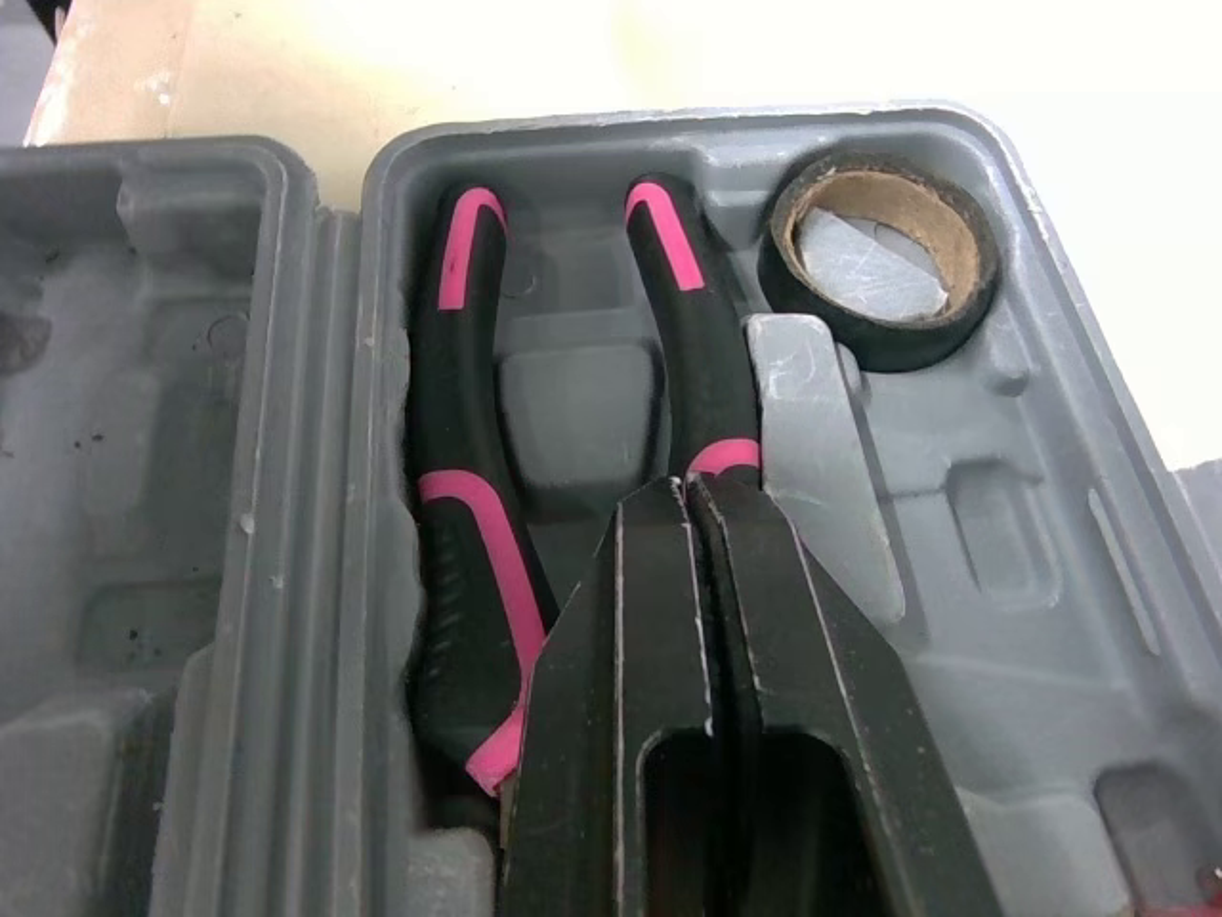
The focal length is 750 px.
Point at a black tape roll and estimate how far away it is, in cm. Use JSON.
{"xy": [881, 190], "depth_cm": 13.7}
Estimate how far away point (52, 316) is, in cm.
13.4
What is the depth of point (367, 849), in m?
0.091
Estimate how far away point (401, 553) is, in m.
0.105
